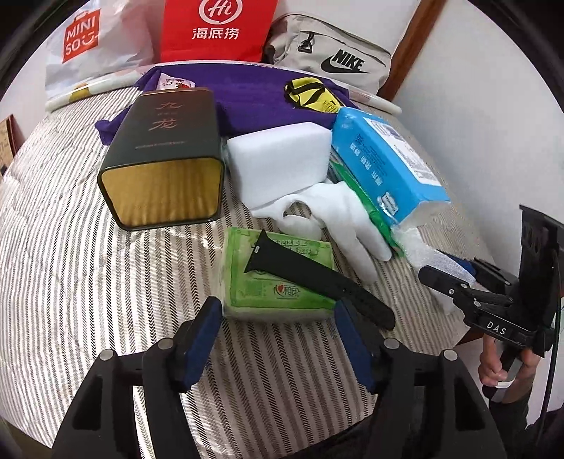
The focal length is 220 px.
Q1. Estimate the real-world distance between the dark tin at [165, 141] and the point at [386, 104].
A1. approx. 59.8 centimeters

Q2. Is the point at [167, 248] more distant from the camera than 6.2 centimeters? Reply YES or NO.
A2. YES

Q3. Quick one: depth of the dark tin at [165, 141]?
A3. approx. 10.5 centimeters

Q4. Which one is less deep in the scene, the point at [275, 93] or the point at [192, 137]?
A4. the point at [192, 137]

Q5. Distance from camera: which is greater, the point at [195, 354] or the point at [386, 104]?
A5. the point at [386, 104]

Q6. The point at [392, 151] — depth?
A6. approx. 18.9 centimeters

